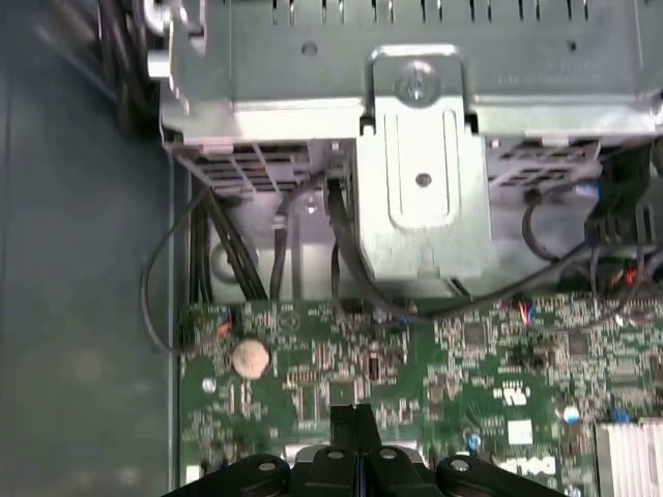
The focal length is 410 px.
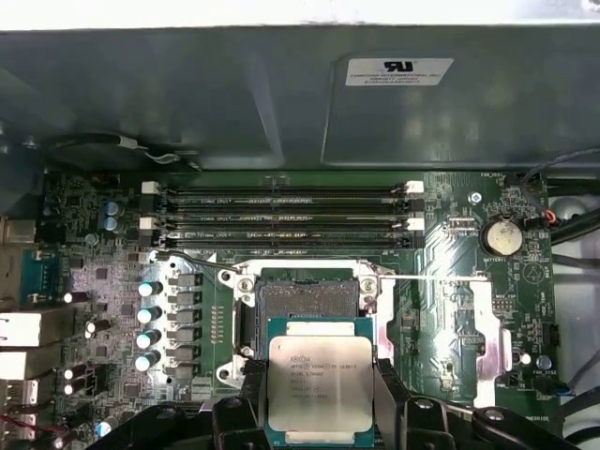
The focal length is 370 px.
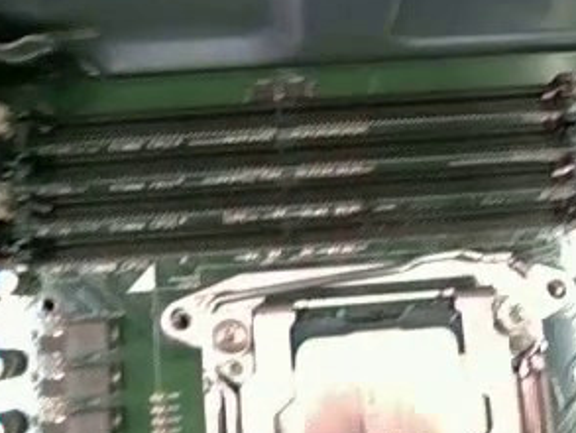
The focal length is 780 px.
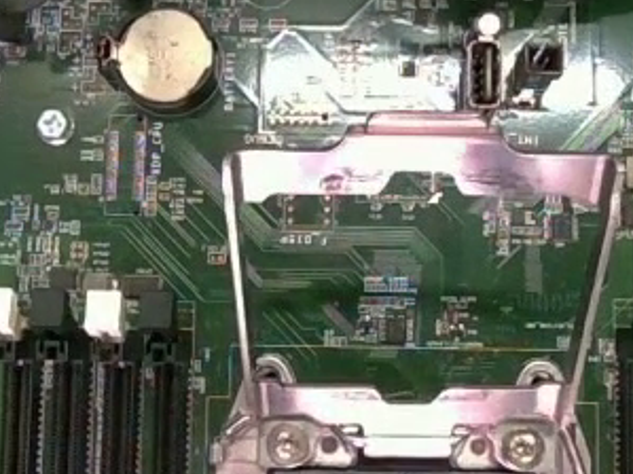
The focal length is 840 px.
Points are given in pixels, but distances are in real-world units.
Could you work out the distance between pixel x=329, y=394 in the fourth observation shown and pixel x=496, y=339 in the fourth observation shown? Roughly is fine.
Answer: 4 cm
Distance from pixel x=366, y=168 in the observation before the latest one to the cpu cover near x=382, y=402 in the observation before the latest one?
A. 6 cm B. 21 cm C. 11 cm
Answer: A
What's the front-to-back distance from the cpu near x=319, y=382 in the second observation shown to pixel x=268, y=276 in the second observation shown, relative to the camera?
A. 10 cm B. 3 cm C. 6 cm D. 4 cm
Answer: C
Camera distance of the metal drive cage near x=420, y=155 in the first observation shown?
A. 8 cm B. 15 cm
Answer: B
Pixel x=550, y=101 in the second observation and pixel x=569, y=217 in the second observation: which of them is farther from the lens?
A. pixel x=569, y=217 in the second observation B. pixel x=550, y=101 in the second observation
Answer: A
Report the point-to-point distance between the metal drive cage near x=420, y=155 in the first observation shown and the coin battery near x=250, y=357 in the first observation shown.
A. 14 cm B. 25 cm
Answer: A
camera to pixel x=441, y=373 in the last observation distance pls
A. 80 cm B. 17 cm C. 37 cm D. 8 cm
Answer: B
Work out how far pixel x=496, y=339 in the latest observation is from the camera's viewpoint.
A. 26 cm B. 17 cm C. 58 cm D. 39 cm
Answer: B
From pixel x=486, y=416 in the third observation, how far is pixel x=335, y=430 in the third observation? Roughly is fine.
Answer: 4 cm
